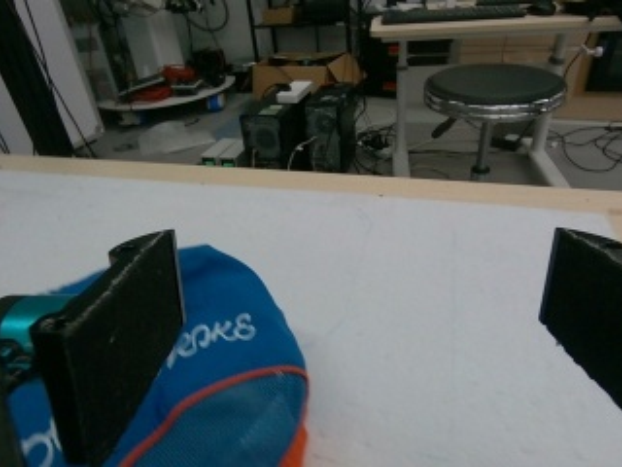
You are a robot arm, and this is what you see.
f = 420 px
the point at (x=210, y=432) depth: 16cm
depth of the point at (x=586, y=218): 36cm
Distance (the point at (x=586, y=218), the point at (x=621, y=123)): 241cm
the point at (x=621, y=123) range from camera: 222cm
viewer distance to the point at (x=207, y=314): 19cm
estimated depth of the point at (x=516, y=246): 34cm
